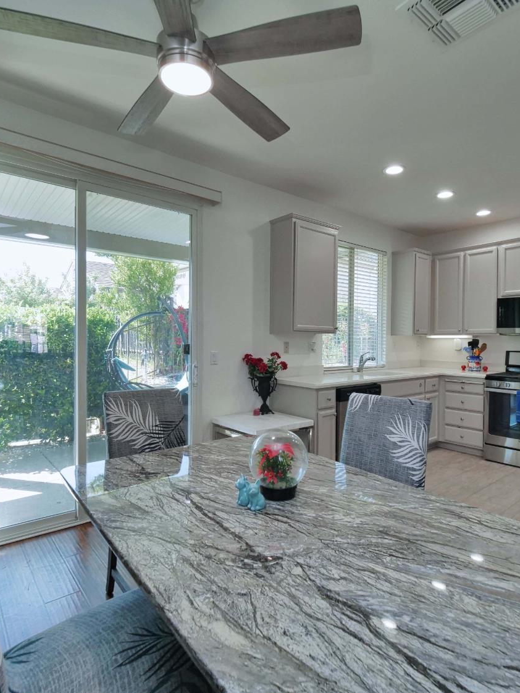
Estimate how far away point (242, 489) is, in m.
1.245
